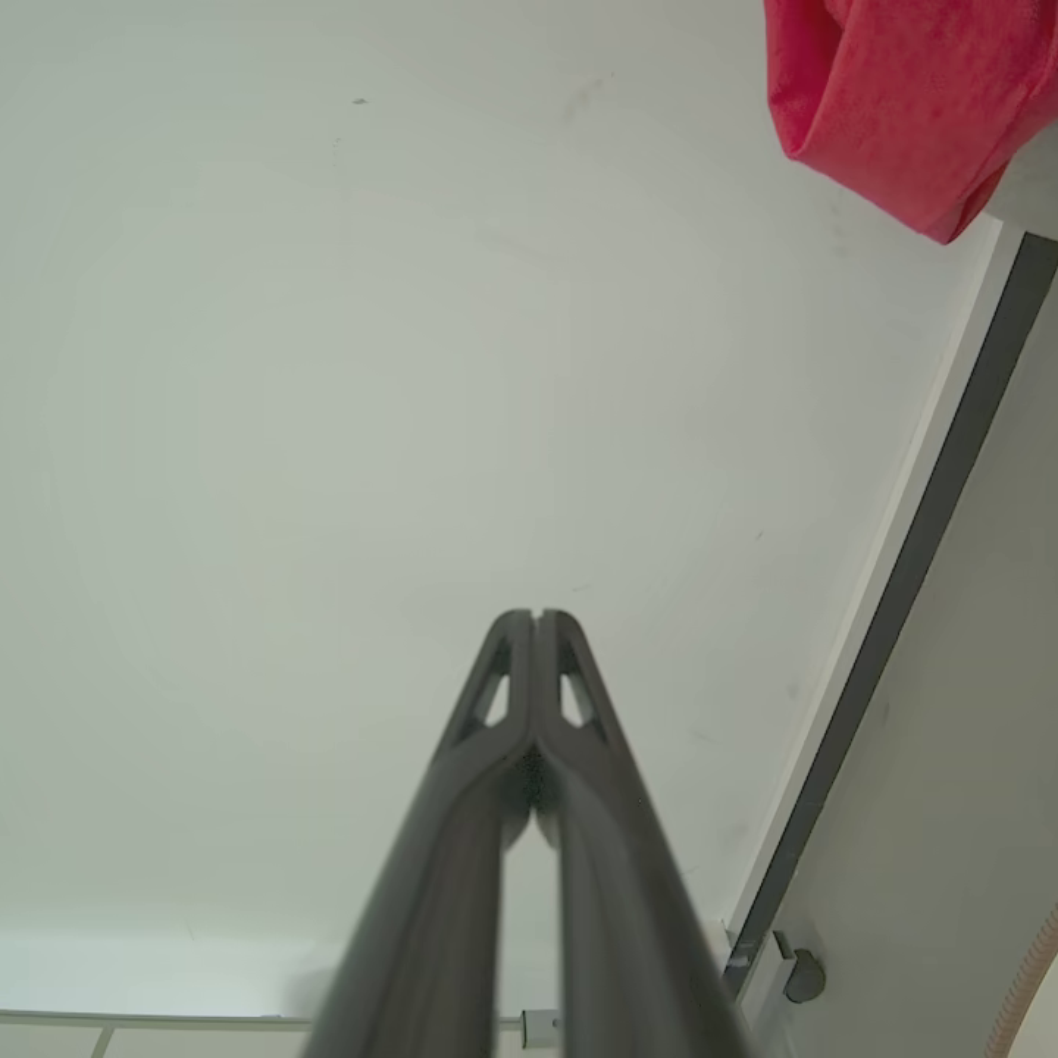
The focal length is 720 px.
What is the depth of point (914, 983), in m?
0.75
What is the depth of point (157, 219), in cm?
54.8
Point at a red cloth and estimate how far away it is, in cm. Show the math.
Location: (916, 83)
Edge pixels: (775, 121), (1049, 121)
Size in the image = 1049 − 775 = 274 px
True size ≈ 7.4 cm
Depth = focal length × true size / size in the image = 720 × 7.4 / 274 = 19.4 cm
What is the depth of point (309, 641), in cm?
76.3
